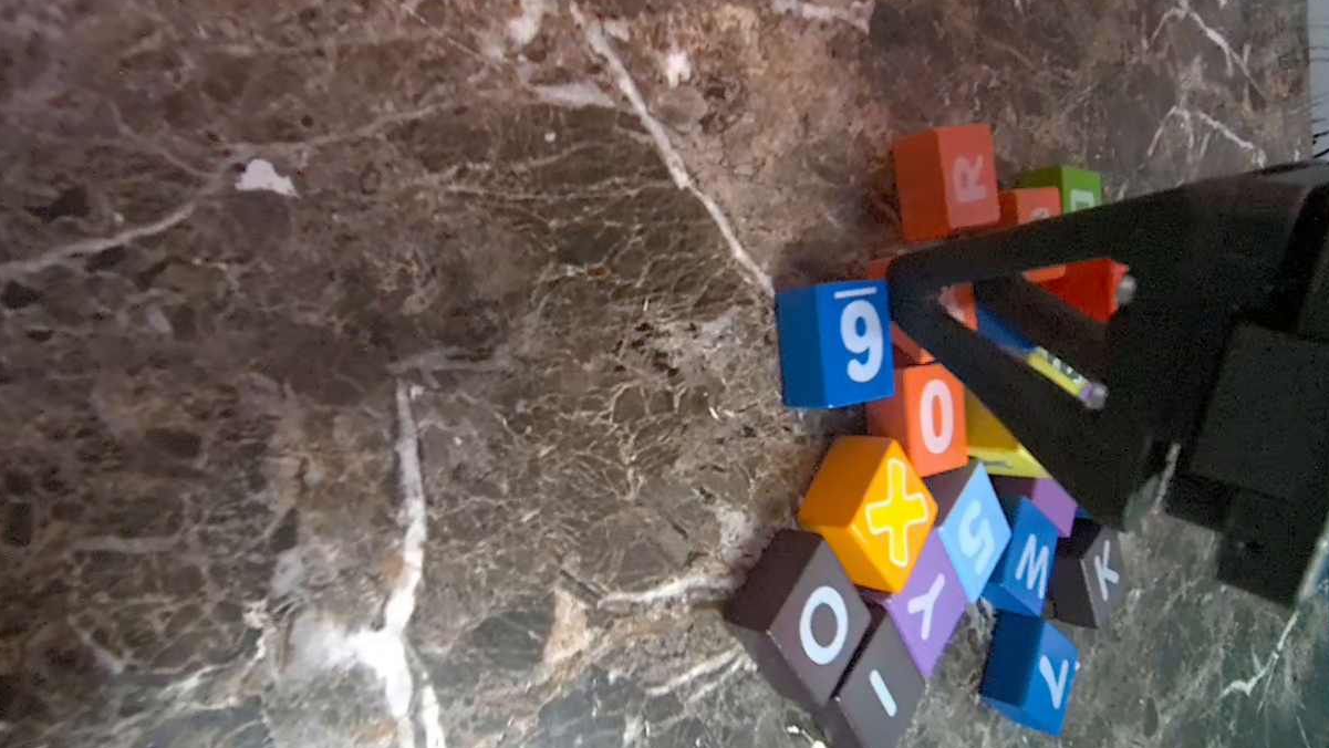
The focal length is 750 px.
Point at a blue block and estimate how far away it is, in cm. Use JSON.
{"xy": [832, 341], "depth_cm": 19.0}
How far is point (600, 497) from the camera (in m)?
0.168
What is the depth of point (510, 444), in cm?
15.5
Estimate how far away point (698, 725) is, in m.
0.184
